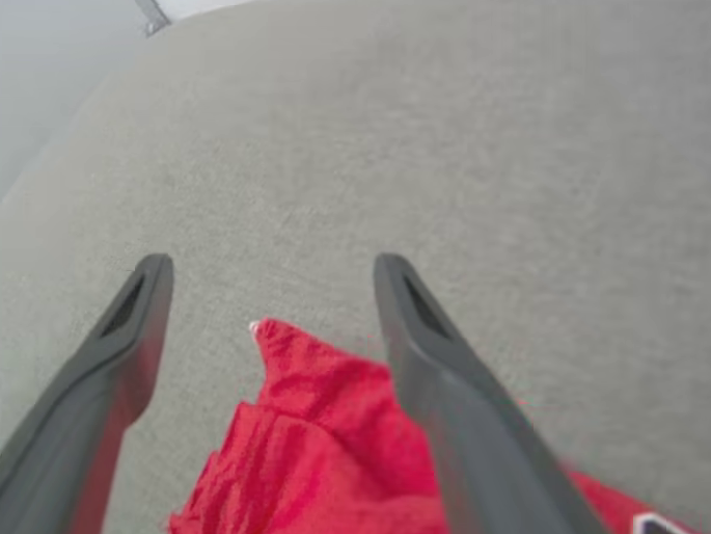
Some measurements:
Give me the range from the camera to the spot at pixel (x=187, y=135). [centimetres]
Around 40.6 centimetres.
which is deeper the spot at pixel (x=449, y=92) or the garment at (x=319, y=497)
The spot at pixel (x=449, y=92).
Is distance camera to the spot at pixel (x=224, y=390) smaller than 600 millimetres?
yes
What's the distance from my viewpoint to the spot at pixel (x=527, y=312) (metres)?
Roughly 0.225 metres.
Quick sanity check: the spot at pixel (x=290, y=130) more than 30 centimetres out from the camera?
yes
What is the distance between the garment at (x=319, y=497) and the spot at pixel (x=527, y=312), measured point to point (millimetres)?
It comes to 112 millimetres.
